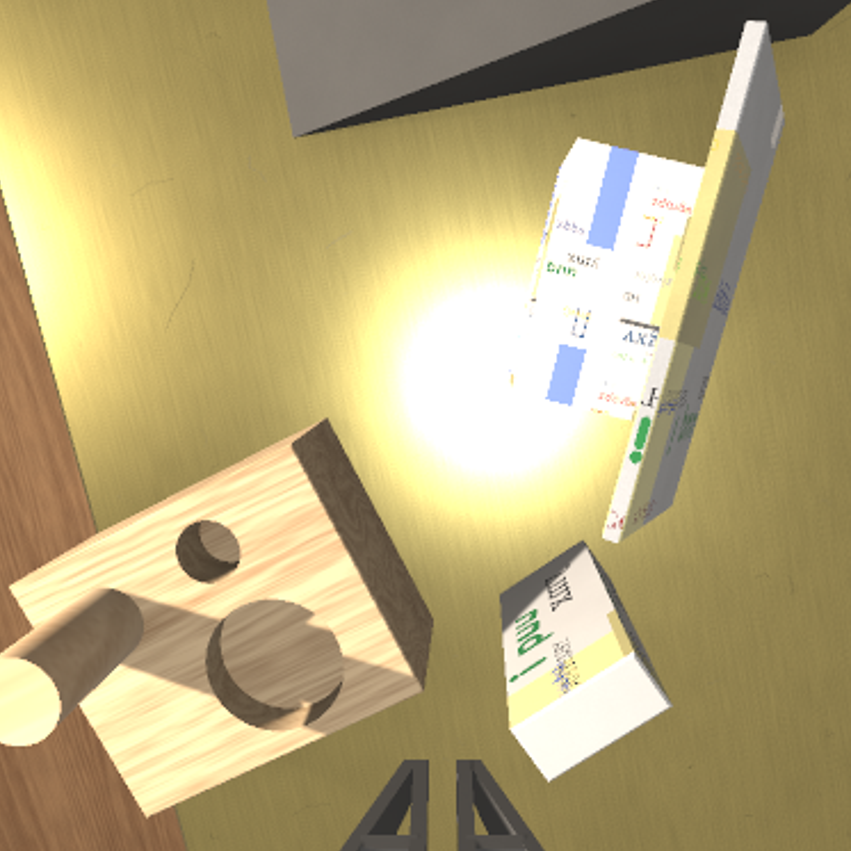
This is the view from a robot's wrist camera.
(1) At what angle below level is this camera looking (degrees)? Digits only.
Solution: 81
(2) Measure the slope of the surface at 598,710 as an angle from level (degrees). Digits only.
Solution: 0
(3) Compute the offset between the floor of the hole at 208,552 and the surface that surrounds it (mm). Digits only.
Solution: 22
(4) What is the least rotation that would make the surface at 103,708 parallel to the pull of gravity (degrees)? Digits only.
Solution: 90
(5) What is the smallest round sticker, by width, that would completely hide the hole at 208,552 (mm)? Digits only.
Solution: 20
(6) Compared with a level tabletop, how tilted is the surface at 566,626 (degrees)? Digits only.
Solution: 90
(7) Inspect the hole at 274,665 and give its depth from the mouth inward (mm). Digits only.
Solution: 15
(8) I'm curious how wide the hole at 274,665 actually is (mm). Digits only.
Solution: 43
